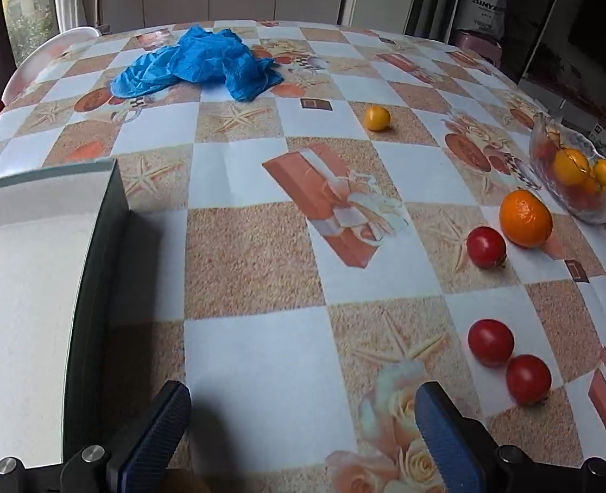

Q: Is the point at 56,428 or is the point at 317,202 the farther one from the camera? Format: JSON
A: {"value": "point at 317,202"}
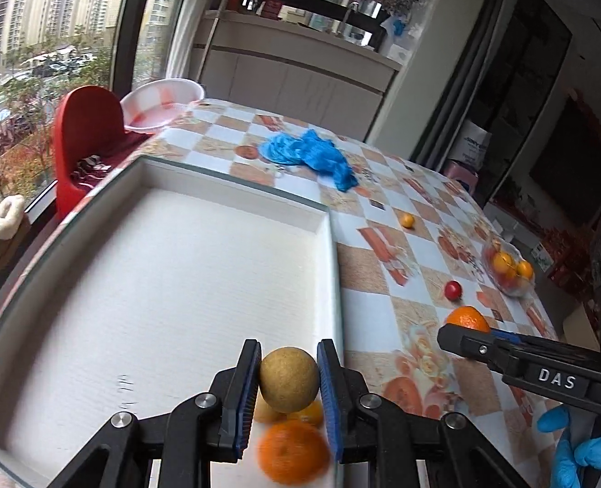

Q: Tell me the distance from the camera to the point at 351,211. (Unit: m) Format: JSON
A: {"value_m": 0.372}
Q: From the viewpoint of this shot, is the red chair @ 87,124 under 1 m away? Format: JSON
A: {"value": true}
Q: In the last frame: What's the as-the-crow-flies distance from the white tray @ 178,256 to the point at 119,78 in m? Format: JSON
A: {"value_m": 1.246}
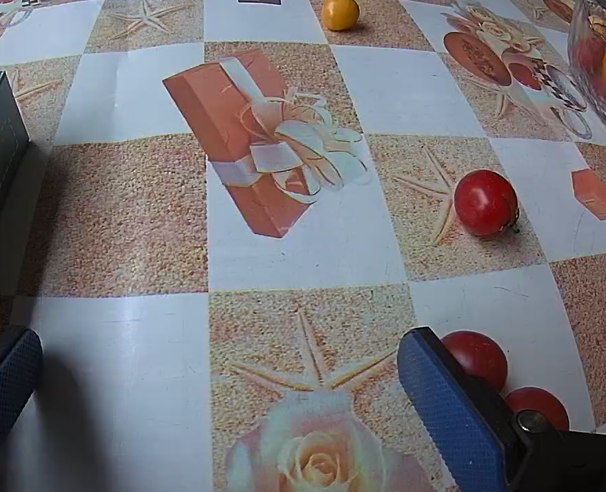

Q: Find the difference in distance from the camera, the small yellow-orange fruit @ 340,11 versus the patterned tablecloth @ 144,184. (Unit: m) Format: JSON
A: {"value_m": 0.060}
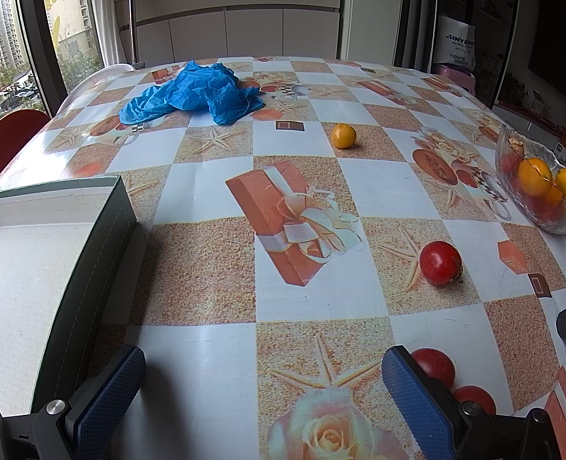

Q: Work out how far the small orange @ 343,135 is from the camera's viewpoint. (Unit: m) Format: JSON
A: {"value_m": 0.215}
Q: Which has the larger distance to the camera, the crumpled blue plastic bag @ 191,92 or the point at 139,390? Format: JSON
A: {"value": "crumpled blue plastic bag @ 191,92"}
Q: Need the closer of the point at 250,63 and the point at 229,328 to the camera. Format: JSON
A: {"value": "point at 229,328"}
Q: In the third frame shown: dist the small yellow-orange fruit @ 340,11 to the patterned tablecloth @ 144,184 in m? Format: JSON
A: {"value_m": 0.141}
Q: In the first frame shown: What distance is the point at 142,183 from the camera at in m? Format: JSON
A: {"value_m": 0.186}
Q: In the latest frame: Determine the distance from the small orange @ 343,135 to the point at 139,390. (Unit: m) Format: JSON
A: {"value_m": 0.217}
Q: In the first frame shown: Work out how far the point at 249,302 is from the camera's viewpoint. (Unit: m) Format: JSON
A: {"value_m": 0.145}
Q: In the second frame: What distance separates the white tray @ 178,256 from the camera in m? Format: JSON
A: {"value_m": 0.214}
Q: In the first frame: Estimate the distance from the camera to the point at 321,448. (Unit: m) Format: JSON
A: {"value_m": 0.108}
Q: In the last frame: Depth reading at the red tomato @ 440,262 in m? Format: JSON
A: {"value_m": 0.127}
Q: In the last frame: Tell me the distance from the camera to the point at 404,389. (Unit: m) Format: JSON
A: {"value_m": 0.082}
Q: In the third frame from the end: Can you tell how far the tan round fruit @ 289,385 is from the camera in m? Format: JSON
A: {"value_m": 0.095}
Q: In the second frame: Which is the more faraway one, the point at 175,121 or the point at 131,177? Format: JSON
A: {"value": "point at 175,121"}
